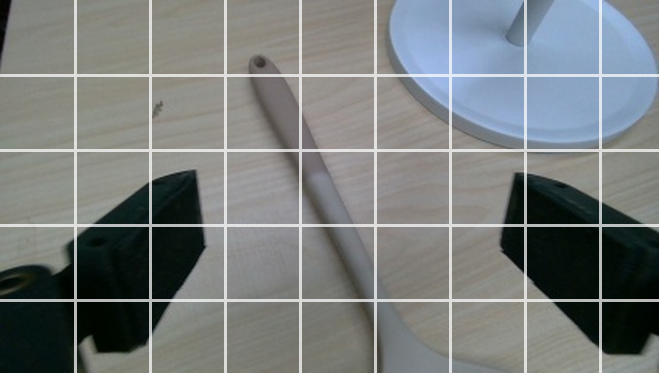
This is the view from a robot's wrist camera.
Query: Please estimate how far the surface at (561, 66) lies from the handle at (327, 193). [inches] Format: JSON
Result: {"answer_in": 8.5}
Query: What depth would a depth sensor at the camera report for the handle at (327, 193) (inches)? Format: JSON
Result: {"answer_in": 7.7}
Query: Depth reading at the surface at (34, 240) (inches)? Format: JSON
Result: {"answer_in": 7.7}
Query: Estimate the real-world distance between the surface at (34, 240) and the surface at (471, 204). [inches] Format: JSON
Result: {"answer_in": 10.4}
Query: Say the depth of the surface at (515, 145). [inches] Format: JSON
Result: {"answer_in": 9.1}
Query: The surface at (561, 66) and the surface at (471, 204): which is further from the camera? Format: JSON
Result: {"answer": "surface at (561, 66)"}
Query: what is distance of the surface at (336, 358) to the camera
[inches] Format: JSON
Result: {"answer_in": 6.8}
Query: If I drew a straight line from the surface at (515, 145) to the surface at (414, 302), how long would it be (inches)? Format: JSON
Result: {"answer_in": 5.2}
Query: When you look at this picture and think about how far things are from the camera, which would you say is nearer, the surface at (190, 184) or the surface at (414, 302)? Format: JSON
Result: {"answer": "surface at (190, 184)"}
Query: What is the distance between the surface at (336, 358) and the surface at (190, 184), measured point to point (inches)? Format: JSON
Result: {"answer_in": 5.1}
